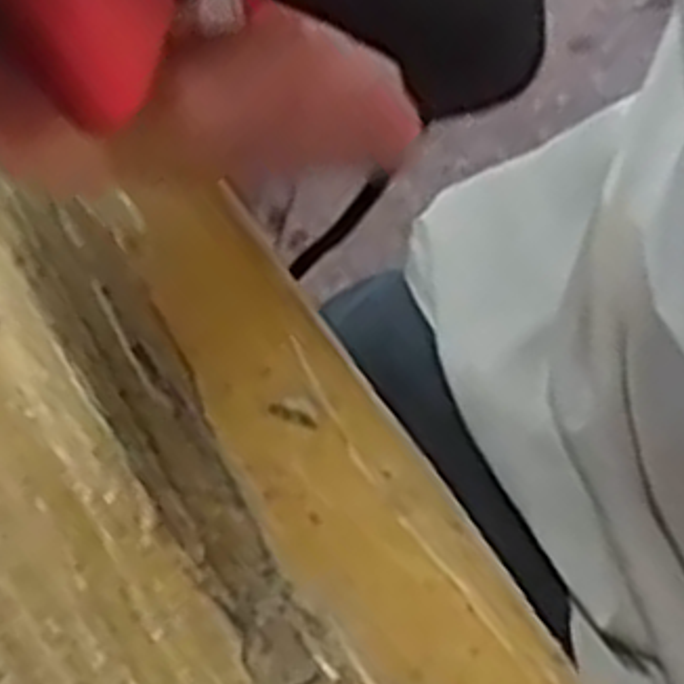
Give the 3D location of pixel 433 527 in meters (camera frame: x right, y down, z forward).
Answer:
(0.013, 0.027, 0.215)

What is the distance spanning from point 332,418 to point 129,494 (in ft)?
0.106

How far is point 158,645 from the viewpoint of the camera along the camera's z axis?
0.665 feet

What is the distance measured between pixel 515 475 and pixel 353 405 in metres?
0.179

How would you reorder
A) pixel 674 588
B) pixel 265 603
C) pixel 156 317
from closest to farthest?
pixel 265 603
pixel 156 317
pixel 674 588

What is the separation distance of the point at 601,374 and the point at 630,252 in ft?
0.113

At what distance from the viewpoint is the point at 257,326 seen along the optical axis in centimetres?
23.8

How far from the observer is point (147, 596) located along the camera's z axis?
0.681 feet

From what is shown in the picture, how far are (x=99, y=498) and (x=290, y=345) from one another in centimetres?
3.9

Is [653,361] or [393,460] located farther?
[653,361]

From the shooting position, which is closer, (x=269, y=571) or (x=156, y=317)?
(x=269, y=571)

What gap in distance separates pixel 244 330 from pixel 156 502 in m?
0.034

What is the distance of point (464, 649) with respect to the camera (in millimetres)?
202

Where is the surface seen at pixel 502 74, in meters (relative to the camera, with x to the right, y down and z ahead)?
(0.023, -0.038, 0.225)

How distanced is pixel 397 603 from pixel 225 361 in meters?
0.049

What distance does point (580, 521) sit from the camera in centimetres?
38.4

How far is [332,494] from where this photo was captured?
217 mm

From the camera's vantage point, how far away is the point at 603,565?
37.2 cm

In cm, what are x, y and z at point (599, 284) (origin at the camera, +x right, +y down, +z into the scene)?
(6.7, -1.5, 40.2)

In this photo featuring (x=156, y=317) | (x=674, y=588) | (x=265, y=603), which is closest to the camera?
(x=265, y=603)

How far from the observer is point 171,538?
214 mm

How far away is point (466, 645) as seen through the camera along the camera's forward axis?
20.2cm
